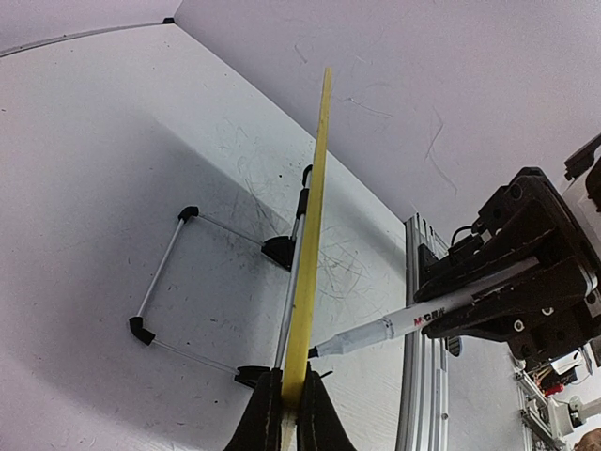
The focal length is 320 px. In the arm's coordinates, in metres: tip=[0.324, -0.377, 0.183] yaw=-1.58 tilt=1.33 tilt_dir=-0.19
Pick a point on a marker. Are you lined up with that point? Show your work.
Marker: at (404, 321)
Where the gripper would land if lowered vertically: (151, 426)
Gap right in the image ≈ 0.037 m
Gap up in the image ≈ 0.023 m
Image right, in the arm's axes = (cos(yaw), sin(yaw)) = (cos(-1.58), sin(-1.58)) = (-0.009, -1.000)
Image up, in the arm's axes = (-sin(yaw), cos(yaw)) = (1.000, -0.009)
Move = gap right * image right + gap up * image up = 0.037 * (-0.009, -1.000) + 0.023 * (1.000, -0.009) = (0.023, -0.037) m
New position = tip + move = (0.324, -0.377) + (0.023, -0.037) = (0.347, -0.414) m
Distance to move = sqrt(0.023^2 + (-0.037)^2) = 0.044 m
Lined up (within 0.02 m)? 0.044 >= 0.02, so no
